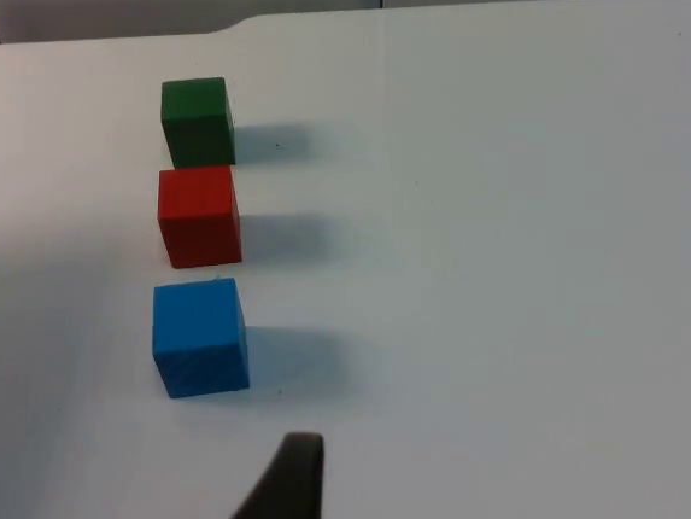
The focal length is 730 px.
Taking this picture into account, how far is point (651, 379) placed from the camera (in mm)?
448

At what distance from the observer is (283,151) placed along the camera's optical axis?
1.985 feet

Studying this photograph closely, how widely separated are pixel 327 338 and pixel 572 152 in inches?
10.56

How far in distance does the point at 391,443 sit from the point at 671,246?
25.6 centimetres

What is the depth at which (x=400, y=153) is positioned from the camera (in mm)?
601

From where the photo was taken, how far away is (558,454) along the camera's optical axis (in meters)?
0.414

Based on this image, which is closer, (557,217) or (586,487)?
(586,487)

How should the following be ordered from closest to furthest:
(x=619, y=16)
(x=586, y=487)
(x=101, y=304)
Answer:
(x=586, y=487) < (x=101, y=304) < (x=619, y=16)

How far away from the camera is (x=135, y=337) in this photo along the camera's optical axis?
479 mm

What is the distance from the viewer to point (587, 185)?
1.872 ft

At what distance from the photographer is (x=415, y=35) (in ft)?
2.370

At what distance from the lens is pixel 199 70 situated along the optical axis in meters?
0.683

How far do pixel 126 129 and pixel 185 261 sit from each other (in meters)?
0.172

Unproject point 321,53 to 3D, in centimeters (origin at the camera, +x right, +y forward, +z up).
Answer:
(-2.3, 70.4, 19.4)

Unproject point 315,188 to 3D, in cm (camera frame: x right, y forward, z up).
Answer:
(-2.3, 57.4, 5.5)

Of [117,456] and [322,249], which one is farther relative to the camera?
[322,249]

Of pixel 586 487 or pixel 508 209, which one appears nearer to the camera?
pixel 586 487

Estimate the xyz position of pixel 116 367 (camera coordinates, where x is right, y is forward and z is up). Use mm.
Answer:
(-144, 463, -68)

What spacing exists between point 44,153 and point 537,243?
395 millimetres

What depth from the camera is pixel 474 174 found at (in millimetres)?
582

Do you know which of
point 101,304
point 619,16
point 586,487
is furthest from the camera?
point 619,16

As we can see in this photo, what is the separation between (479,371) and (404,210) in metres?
0.152

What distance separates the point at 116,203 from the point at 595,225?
0.358m
